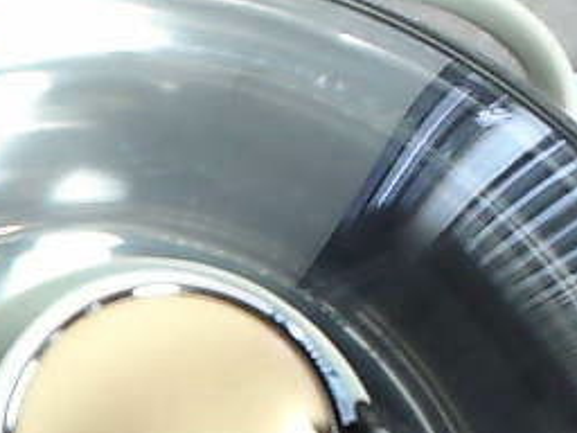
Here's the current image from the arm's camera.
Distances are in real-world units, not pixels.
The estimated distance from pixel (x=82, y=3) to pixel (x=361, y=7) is 6.1 cm.
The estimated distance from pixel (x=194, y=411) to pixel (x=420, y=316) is 12.3 cm.
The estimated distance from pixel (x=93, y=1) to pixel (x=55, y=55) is 1.4 cm.
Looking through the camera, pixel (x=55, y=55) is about 21.7 cm away.
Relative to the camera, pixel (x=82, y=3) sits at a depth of 21.7 cm.
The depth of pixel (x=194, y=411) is 11.3 cm.
